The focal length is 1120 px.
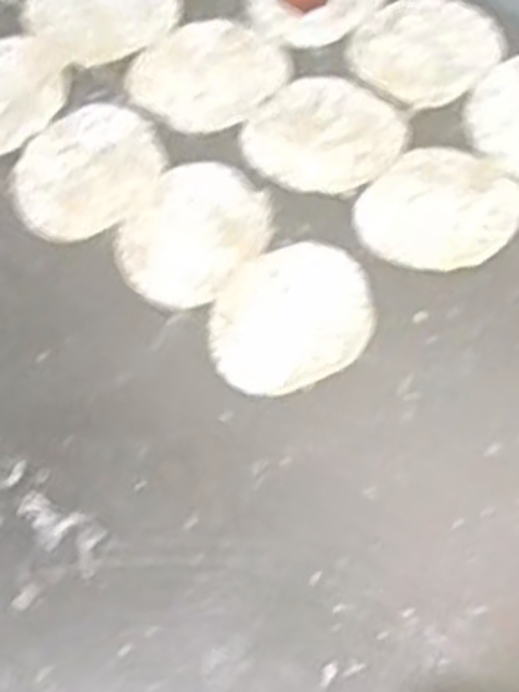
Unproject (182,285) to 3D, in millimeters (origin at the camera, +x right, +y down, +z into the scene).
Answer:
(-40, -32, 606)

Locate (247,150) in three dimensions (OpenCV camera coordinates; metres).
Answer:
(-0.006, -0.112, 0.647)

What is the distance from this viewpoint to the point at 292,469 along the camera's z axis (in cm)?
55.8

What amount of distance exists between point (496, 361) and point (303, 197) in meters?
0.146

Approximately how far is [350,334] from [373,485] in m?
0.083

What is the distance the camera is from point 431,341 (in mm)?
579

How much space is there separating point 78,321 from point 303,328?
119 millimetres

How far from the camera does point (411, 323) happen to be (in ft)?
1.922

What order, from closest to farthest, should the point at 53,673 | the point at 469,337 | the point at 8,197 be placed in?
the point at 53,673, the point at 469,337, the point at 8,197

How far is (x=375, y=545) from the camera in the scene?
536 mm

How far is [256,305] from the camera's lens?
599 millimetres

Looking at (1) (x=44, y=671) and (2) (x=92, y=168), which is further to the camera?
(2) (x=92, y=168)

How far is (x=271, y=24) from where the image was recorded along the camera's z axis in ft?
2.250

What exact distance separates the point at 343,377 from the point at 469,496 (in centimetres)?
9.0

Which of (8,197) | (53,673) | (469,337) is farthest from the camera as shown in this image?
(8,197)

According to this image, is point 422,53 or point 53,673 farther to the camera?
point 422,53

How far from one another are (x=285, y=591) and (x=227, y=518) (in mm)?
47

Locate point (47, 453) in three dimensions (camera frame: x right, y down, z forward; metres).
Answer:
(-0.104, 0.054, 0.574)

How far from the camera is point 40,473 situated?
1.872 ft

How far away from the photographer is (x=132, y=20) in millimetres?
696

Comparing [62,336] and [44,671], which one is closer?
[44,671]

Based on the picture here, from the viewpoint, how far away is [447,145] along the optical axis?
635mm

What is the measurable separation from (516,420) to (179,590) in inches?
7.29
